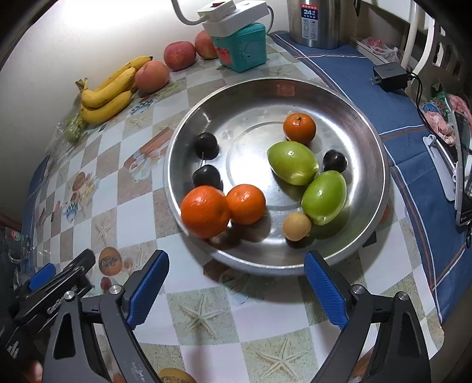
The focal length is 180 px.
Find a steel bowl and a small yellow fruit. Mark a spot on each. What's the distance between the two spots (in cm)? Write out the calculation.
Steel bowl: at (375, 164), depth ≈ 14.0 cm
Small yellow fruit: at (296, 226), depth ≈ 14.2 cm
Gap in the image plane ≈ 10.8 cm
Depth gap = 14.2 − 14.0 = 0.2 cm
Total distance = √(gap in the image plane² + depth gap²) = √(10.8² + 0.2²) = 10.8 cm
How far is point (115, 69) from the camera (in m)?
0.294
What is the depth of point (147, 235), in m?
0.191
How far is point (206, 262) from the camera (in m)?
0.168
